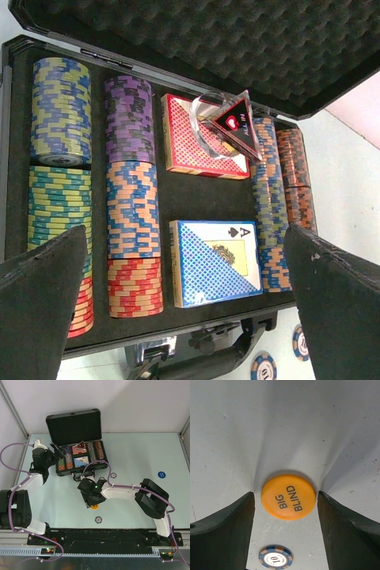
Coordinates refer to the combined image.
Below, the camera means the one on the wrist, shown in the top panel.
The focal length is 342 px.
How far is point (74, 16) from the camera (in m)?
0.242
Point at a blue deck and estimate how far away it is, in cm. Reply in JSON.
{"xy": [215, 262], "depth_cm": 27.6}
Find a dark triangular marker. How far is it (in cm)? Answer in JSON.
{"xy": [237, 122], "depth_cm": 30.8}
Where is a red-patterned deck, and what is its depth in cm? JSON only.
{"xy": [190, 147], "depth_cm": 28.8}
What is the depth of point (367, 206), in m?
0.615
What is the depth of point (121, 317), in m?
0.219
